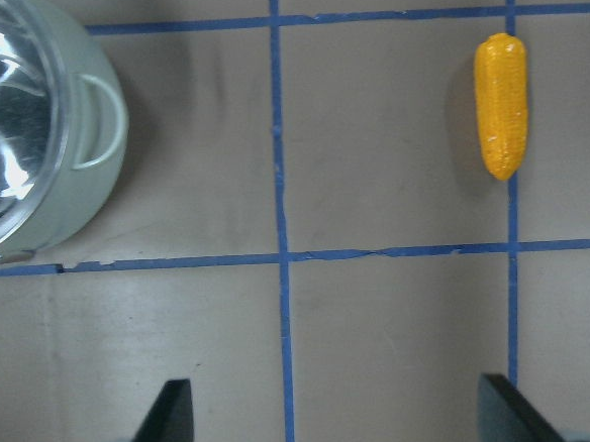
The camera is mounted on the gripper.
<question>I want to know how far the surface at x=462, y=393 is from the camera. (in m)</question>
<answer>0.492 meters.</answer>
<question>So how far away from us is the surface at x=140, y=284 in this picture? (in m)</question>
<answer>Estimated at 0.486 meters.</answer>
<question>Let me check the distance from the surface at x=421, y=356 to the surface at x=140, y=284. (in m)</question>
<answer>Looks like 0.302 meters.</answer>
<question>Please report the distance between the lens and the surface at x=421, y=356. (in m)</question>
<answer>The camera is 0.489 meters from the surface at x=421, y=356.</answer>
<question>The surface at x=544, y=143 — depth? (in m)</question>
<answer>0.469 meters.</answer>
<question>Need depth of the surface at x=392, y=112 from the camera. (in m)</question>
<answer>It's about 0.469 meters away.</answer>
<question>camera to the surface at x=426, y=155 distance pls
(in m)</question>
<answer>0.472 meters, roughly.</answer>
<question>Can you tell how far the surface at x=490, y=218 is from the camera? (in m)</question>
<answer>I'd estimate 0.476 meters.</answer>
